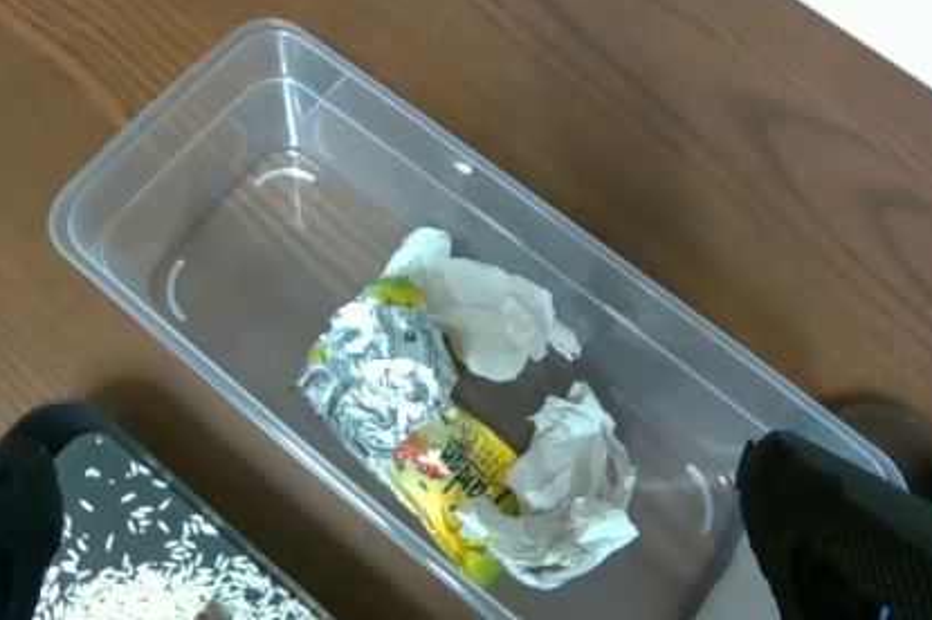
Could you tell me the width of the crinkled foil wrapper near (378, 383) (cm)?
6.4 cm
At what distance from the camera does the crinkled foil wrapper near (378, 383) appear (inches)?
12.4 in
